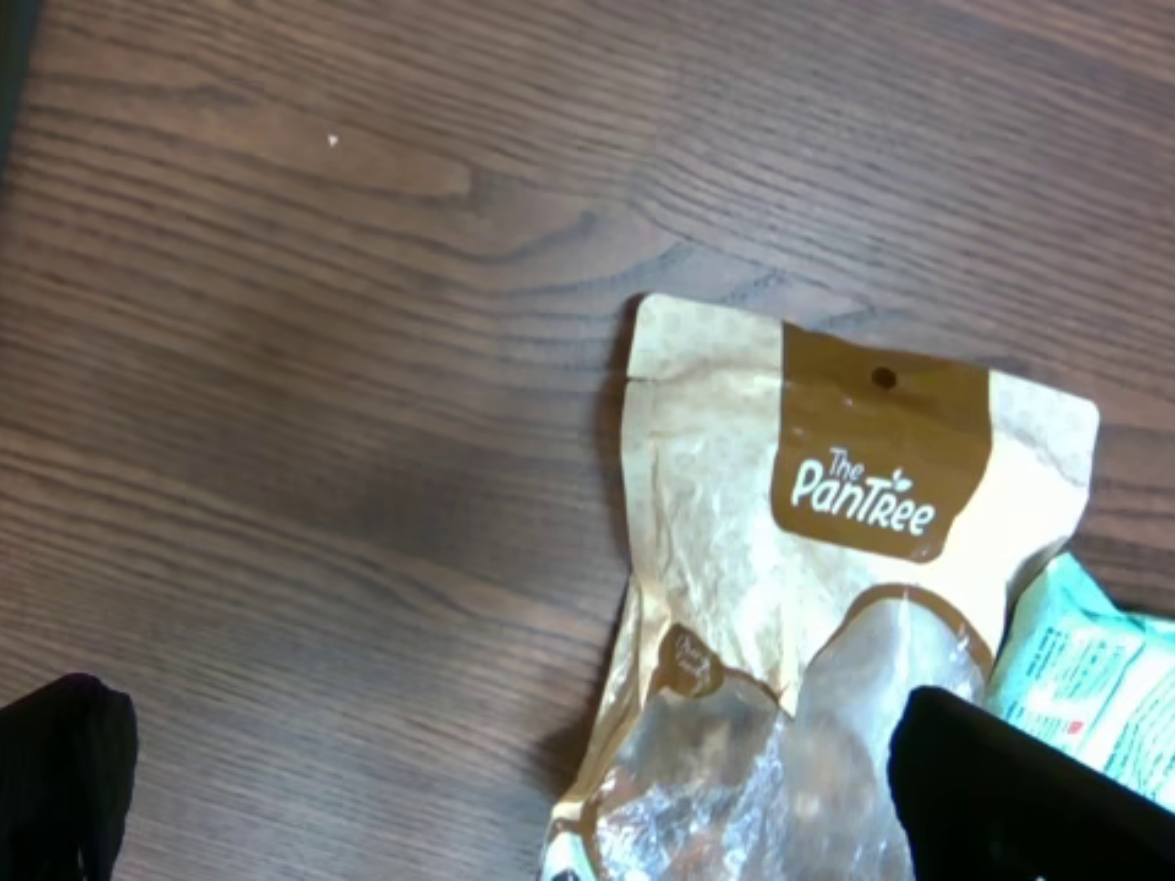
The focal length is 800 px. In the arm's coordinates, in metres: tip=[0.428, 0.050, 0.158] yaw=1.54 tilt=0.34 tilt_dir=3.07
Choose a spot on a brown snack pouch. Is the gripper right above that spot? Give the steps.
Brown snack pouch: at (855, 478)
Spot straight below the gripper: (494, 488)
Gap right in the image: about 0.104 m
Gap up in the image: about 0.008 m
Image right, in the arm's axes = (cos(yaw), sin(yaw)) = (cos(1.54), sin(1.54)) = (0.031, 1.000)
Image up, in the arm's axes = (-sin(yaw), cos(yaw)) = (-1.000, 0.031)
Move = gap right * image right + gap up * image up = 0.104 * (0.031, 1.000) + 0.008 * (-1.000, 0.031) = (-0.005, 0.104) m
Goal = tip + move = (0.428, 0.050) + (-0.005, 0.104) = (0.423, 0.154) m
Length of the move = sqrt((-0.005)^2 + 0.104^2) = 0.104 m
Lined up (within 0.02 m)? 0.104 >= 0.02, so no
